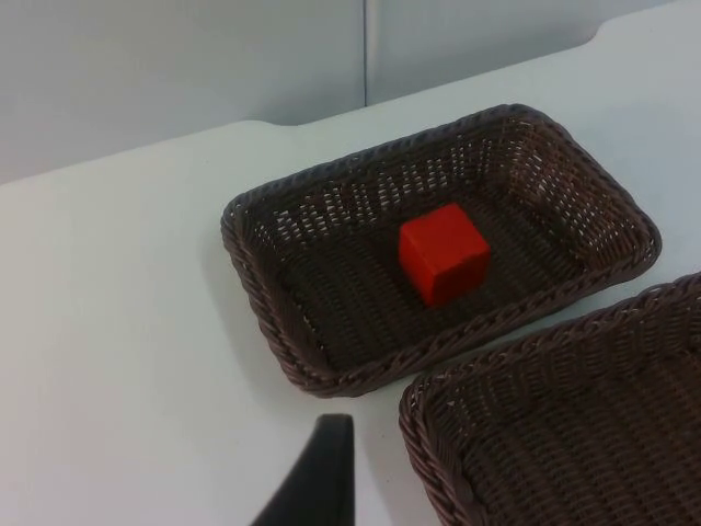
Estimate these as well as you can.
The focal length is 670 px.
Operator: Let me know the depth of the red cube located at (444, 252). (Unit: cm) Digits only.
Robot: 48.5
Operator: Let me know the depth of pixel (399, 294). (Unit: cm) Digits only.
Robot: 52.9
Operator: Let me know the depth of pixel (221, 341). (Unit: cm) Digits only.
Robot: 52.5
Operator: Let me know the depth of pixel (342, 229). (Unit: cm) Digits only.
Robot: 56.5
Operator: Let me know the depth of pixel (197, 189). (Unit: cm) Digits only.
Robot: 62.3
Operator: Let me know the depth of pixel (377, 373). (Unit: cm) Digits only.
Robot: 42.5
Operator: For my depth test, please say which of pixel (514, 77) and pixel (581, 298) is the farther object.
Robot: pixel (514, 77)
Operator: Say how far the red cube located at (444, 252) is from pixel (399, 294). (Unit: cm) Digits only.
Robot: 6.1
